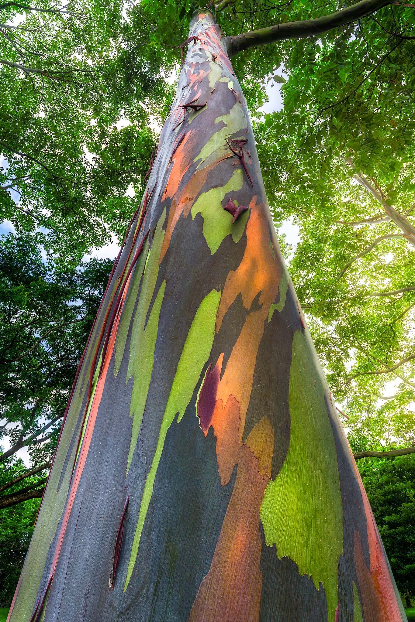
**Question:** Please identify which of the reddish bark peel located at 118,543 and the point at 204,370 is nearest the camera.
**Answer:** The reddish bark peel located at 118,543

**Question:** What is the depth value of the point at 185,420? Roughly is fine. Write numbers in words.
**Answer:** One hundred seven centimetres

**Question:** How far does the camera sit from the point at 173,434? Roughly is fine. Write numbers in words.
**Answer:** One hundred five centimetres

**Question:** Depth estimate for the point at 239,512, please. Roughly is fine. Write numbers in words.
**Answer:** Ninety-four centimetres

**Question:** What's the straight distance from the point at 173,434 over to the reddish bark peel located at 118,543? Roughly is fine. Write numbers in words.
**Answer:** Thirty centimetres

